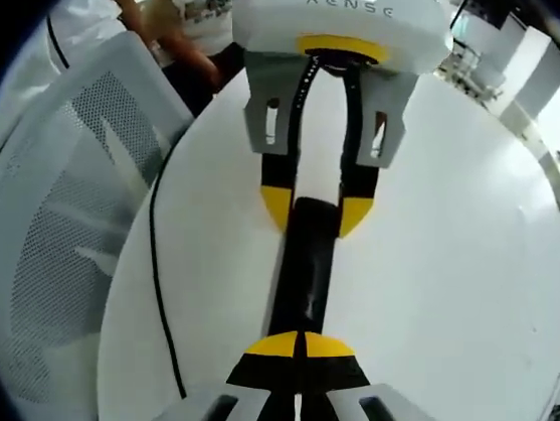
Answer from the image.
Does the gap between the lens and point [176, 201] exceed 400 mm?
no
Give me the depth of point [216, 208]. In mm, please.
184
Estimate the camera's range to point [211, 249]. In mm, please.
167
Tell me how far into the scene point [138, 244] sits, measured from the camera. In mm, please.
166
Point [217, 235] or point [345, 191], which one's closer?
point [345, 191]
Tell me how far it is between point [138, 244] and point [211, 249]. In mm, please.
77
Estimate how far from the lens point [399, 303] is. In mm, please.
148
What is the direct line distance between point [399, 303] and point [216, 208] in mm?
181
